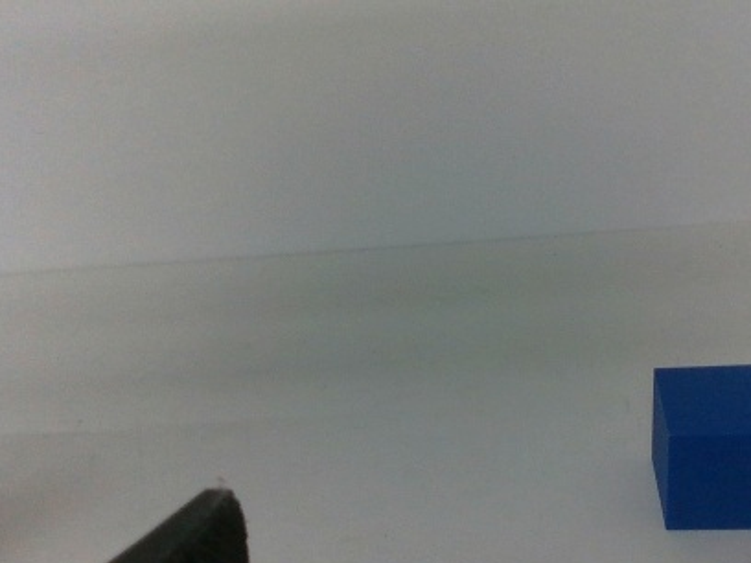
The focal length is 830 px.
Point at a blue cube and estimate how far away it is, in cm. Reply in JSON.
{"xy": [724, 444], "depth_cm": 32.6}
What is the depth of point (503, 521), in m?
0.366
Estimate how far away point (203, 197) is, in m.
0.633
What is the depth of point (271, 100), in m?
0.596
